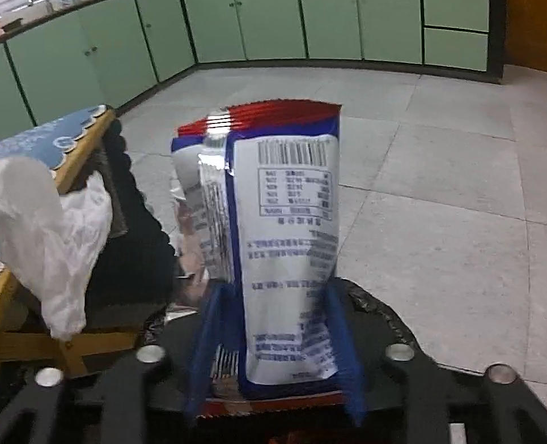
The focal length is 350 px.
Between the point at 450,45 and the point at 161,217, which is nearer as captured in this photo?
the point at 161,217

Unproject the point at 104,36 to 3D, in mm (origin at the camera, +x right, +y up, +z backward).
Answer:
(-1035, 1107, -1711)

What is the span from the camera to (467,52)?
1.53 meters

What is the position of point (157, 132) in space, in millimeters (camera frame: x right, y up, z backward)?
(-592, 450, -1672)

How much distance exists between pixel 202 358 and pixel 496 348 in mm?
733

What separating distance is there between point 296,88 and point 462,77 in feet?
3.19

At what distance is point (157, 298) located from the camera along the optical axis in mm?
779

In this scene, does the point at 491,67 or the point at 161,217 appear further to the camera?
the point at 491,67

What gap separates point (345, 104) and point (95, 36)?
4.943ft

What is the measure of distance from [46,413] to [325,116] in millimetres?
117

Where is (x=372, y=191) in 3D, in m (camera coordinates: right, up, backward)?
(0.303, 0.093, -1.040)

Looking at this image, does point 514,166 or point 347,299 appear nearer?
point 347,299

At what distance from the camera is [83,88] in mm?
1706

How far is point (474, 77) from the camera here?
5.243ft

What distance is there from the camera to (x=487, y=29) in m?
1.38

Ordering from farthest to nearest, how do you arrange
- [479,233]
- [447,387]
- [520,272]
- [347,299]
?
[479,233] > [520,272] > [347,299] > [447,387]

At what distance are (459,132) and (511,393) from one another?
4.633 ft

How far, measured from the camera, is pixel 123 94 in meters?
1.98

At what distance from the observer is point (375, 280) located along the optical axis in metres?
0.79

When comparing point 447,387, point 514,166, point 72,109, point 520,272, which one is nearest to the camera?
point 447,387

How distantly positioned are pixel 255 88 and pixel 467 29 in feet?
4.17

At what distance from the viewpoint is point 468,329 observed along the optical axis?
63.5 cm

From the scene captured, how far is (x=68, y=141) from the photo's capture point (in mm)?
389
